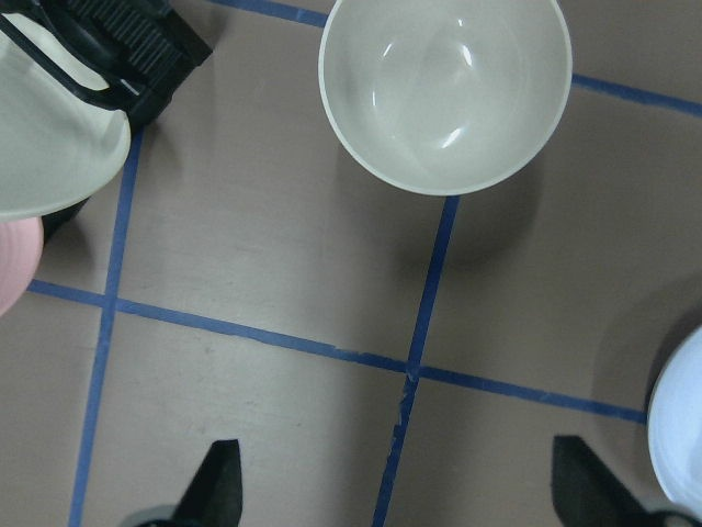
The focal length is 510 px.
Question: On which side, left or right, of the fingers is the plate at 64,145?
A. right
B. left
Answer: B

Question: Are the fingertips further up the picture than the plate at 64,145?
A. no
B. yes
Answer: A

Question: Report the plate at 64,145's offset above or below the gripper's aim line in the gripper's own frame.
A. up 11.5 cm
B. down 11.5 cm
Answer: A

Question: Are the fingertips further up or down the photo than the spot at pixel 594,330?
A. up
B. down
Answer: B

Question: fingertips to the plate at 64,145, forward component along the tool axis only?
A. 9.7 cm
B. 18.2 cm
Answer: B

